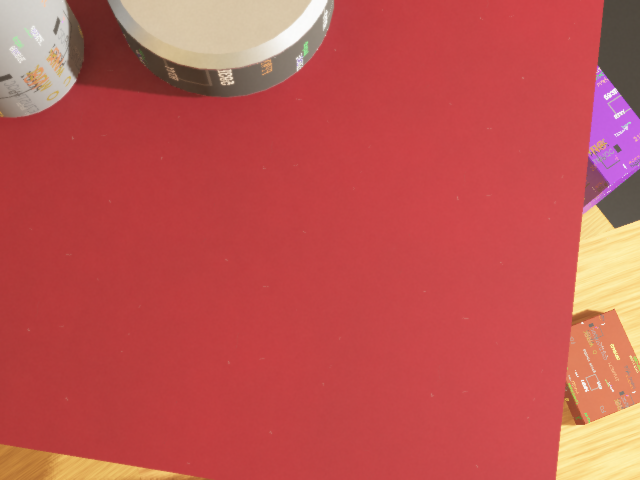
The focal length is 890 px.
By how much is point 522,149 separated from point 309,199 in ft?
0.274

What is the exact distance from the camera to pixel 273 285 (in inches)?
12.95

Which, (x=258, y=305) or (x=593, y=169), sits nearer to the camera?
(x=258, y=305)

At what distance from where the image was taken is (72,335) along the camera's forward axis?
0.325 meters

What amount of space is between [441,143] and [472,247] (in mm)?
42

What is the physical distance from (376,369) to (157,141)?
11.9 centimetres

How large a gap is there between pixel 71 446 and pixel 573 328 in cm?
60.0

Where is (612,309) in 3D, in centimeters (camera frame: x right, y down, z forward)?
(27.1, 6.4, 82.7)

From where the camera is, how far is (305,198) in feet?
1.103

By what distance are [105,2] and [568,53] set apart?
0.601 ft

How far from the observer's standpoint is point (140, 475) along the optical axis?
2.686 ft

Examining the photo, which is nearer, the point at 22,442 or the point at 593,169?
the point at 22,442

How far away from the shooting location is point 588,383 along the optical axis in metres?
0.812

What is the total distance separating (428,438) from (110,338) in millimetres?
120

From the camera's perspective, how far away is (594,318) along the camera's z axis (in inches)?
32.45

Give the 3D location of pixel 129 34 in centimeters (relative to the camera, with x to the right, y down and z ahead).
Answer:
(-6.8, -7.3, 31.7)

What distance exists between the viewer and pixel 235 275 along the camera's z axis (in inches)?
12.98

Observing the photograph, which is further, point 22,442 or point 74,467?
point 74,467

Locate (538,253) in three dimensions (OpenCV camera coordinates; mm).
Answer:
(81, 5, 332)

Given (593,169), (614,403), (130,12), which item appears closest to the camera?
(130,12)

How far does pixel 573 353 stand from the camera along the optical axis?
81.7cm

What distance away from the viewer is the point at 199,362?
0.323m

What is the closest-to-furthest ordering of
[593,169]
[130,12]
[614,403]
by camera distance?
[130,12], [593,169], [614,403]
